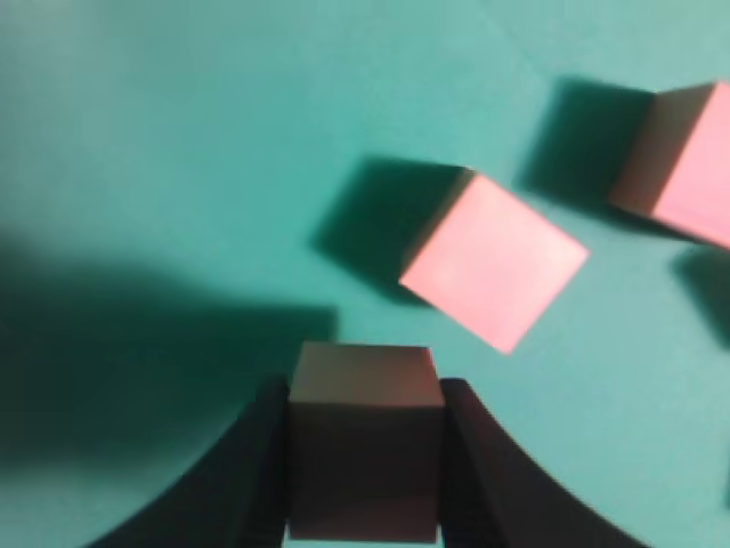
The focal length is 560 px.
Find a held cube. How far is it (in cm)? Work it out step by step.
Position in the image: (362, 446)
Endpoints: (288, 440), (440, 445)
Size in the image = √((440 - 288)² + (445 - 440)²) = 152 px
Real size ≈ 2.9 cm
Depth = focal length · real size / size in the image = 560 · 2.9 / 152 = 10.7 cm
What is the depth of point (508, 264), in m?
0.123
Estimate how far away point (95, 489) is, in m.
0.177
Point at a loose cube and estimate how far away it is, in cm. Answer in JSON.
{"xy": [494, 260], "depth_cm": 12.3}
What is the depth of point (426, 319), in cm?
16.0
